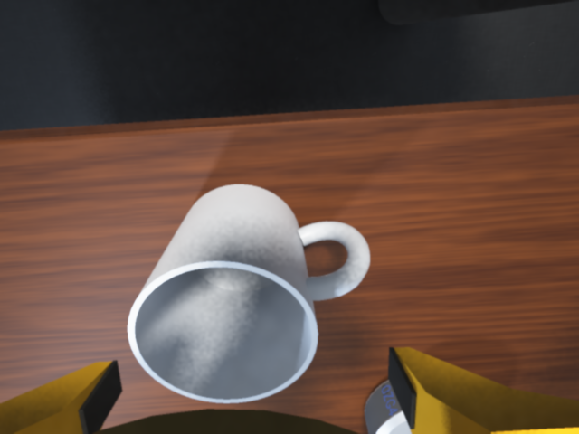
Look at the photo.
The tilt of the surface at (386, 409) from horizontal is 90°.
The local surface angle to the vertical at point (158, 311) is 1°.
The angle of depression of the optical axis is 64°.
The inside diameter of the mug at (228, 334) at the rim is 0.070 meters.
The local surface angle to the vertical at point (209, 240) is 1°.
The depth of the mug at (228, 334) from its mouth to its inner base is 0.074 meters.
